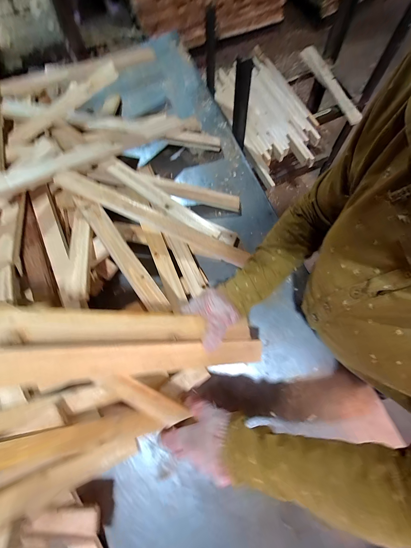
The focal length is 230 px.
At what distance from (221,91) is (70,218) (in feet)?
3.060

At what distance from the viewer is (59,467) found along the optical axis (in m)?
0.379

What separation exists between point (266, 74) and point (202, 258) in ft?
3.316

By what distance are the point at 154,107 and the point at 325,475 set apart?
0.974 m

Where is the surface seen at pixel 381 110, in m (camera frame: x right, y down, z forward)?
(0.164, -0.153, 0.213)

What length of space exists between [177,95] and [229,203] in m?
0.447

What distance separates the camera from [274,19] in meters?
1.633

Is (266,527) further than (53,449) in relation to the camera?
Yes

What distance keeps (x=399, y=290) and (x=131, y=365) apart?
30.3 cm

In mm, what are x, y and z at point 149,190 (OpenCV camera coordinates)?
(-137, -205, 560)

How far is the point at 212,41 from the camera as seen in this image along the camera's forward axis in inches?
31.50

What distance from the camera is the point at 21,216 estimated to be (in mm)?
486

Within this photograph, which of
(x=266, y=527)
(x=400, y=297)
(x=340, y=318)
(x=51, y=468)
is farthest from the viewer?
(x=266, y=527)

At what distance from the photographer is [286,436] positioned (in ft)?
1.016

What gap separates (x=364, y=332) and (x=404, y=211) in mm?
123

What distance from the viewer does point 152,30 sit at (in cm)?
151.0

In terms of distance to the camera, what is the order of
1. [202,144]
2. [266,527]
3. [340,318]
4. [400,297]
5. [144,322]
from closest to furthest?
[400,297] → [340,318] → [144,322] → [266,527] → [202,144]

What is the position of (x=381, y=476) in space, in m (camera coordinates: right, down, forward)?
(0.188, 0.216, 0.243)

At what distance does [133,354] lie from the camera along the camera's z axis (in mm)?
305

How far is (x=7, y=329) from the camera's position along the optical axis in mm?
260

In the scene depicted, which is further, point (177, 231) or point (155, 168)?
point (155, 168)

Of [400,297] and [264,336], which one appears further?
[264,336]

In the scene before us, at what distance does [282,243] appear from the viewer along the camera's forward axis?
38.5 cm
